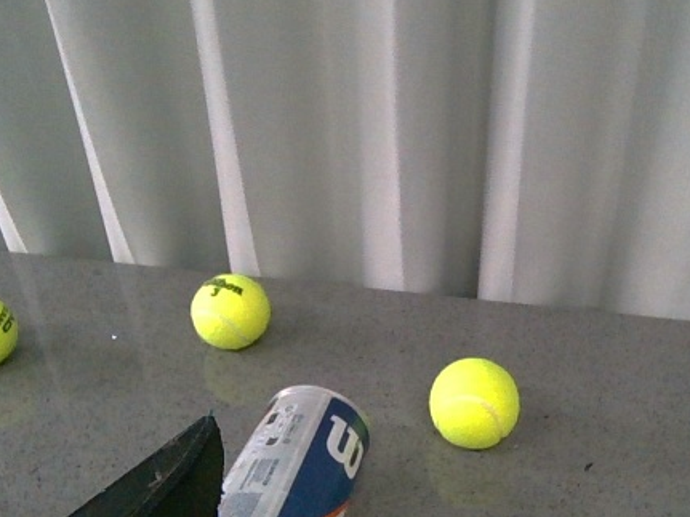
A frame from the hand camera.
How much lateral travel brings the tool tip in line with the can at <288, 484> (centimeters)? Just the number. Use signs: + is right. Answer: -8.4
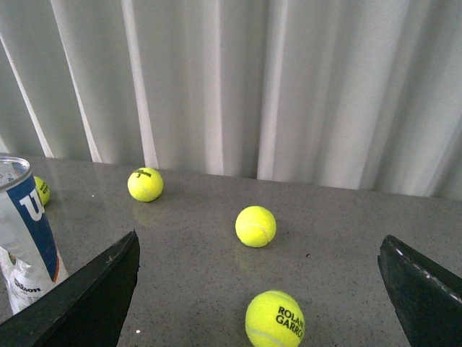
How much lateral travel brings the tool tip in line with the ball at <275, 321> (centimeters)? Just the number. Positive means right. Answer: +4.0
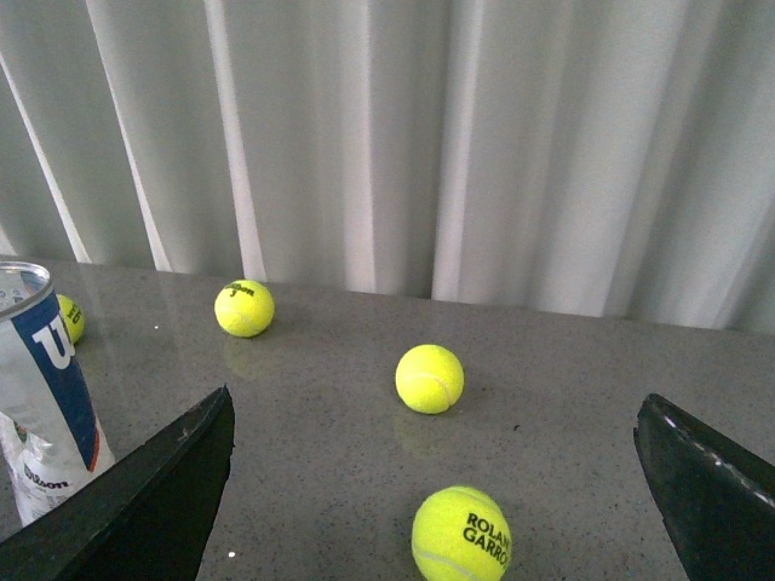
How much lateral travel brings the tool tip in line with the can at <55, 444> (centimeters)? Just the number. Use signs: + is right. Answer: -20.6
